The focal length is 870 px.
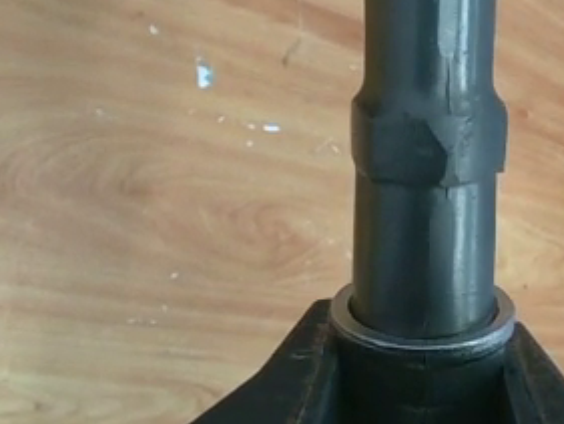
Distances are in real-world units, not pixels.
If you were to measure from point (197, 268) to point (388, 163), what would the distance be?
291 millimetres

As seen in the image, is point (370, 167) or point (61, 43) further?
point (61, 43)

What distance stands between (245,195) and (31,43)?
11.1cm

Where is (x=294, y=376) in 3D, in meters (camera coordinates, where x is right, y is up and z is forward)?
(0.002, -0.021, 0.111)

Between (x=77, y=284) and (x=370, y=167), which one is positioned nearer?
(x=370, y=167)

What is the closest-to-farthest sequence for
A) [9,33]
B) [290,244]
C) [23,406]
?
1. [9,33]
2. [23,406]
3. [290,244]

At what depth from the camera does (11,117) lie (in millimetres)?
337

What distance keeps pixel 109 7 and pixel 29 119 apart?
0.175ft

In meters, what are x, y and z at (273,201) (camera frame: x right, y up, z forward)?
(-0.002, 0.004, 0.408)

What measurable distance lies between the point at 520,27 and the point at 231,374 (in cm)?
25.5

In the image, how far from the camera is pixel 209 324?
398 mm

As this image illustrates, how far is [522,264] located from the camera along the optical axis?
1.702ft

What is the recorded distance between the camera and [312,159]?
417mm

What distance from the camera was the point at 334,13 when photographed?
1.351 feet

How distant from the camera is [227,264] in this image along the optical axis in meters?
0.40

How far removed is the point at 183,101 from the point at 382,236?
0.28 m

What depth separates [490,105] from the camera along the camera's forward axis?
0.10m

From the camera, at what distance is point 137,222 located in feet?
1.22

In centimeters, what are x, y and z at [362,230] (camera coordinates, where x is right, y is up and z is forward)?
(1.1, -0.2, 11.3)

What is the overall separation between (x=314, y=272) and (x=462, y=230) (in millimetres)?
322

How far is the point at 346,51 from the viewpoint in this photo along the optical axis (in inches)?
16.50

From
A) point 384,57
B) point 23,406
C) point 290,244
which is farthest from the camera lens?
point 290,244

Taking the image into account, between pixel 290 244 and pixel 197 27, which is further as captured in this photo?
pixel 290 244
